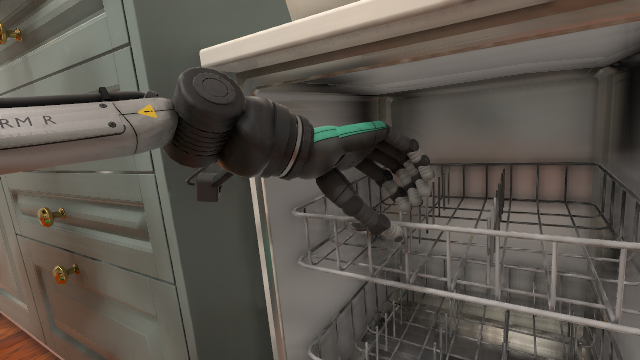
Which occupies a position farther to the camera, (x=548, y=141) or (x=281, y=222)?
(x=548, y=141)

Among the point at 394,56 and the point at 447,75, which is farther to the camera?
the point at 447,75

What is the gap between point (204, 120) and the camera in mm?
222

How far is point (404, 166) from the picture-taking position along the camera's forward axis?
1.181 feet

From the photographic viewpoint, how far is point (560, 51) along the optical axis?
306mm

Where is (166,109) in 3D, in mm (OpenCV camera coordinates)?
(-106, -49, 222)

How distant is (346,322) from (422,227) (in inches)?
14.23

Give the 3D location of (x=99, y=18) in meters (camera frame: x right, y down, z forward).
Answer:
(-0.260, -0.191, 0.378)

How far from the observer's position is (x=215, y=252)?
17.10 inches

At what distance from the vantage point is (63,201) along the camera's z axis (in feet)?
1.845

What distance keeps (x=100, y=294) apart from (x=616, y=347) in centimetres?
80.1

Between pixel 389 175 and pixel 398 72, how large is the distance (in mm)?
115

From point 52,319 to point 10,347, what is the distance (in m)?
0.550

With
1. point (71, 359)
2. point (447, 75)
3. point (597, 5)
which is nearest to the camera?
point (597, 5)

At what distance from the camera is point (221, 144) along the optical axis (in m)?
0.253

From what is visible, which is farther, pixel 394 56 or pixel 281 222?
pixel 281 222

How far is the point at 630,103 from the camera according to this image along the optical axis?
0.434m

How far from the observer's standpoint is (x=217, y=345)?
44.0 cm

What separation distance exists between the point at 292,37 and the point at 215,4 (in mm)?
207

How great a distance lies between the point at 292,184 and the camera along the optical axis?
1.531 feet

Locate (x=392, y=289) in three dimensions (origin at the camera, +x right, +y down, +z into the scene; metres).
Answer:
(0.190, 0.287, 0.839)

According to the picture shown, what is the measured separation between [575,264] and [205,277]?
700mm

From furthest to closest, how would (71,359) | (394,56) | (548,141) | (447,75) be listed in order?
(71,359), (548,141), (447,75), (394,56)
